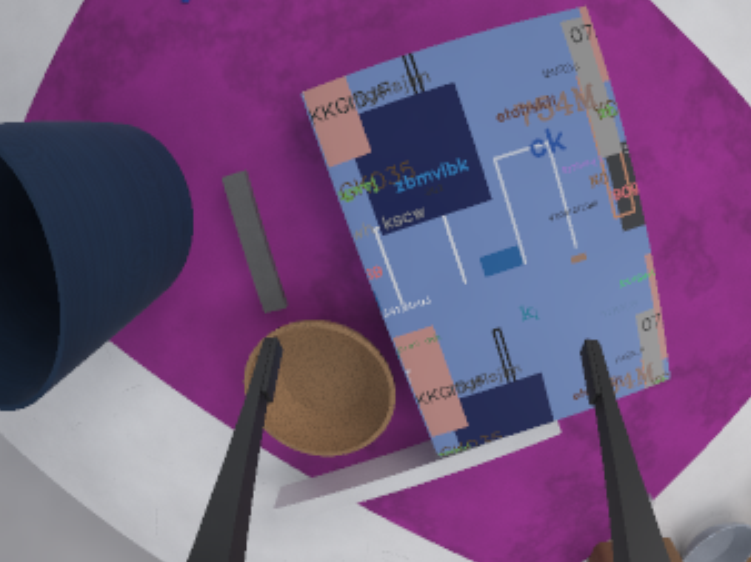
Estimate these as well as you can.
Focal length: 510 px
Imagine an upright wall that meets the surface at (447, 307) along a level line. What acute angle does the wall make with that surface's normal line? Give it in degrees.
0

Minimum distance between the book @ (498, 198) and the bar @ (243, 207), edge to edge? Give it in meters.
0.04

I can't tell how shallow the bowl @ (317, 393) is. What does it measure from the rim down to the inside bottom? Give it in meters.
0.02

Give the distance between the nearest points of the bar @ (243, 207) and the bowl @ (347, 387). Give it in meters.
0.01

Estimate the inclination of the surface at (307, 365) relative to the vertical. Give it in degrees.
90

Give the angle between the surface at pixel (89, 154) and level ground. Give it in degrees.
89

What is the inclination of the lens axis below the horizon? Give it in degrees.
72

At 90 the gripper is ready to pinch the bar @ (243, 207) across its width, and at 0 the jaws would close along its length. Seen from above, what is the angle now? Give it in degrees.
76

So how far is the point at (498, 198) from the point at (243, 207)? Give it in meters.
0.13

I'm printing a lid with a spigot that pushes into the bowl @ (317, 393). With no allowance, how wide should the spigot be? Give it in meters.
0.08

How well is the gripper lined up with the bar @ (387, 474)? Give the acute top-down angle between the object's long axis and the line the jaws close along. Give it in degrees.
23

